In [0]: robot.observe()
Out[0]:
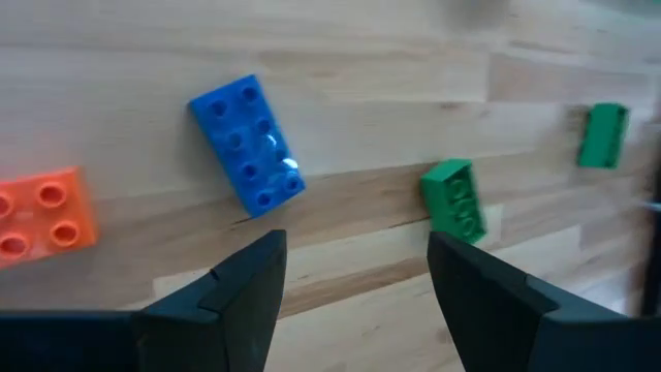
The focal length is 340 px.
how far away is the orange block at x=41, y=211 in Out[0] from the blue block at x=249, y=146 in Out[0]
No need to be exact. About 85 mm.
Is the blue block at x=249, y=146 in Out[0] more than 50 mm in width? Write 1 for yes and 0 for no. 0
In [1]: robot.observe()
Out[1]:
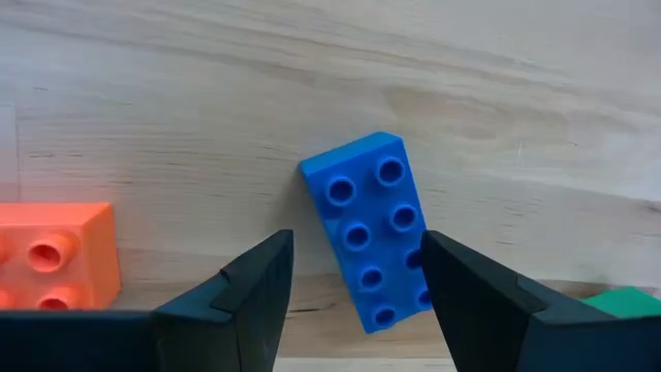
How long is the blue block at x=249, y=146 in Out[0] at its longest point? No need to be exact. It's 63 mm long.
